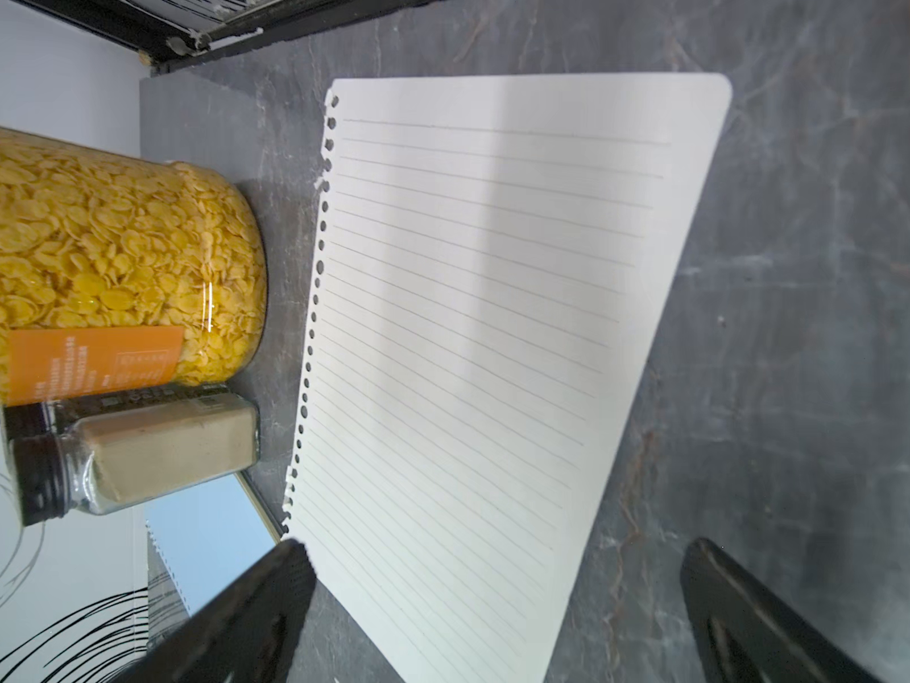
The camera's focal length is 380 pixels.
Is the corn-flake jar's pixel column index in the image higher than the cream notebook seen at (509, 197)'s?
No
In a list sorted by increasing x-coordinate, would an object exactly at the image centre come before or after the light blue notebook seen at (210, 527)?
After
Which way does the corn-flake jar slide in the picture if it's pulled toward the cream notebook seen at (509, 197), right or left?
Right
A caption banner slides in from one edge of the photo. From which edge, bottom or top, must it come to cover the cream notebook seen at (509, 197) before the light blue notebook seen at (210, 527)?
Top
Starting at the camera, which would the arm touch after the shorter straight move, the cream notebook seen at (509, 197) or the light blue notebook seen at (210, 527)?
The cream notebook
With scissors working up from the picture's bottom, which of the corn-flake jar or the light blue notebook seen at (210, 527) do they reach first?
The light blue notebook
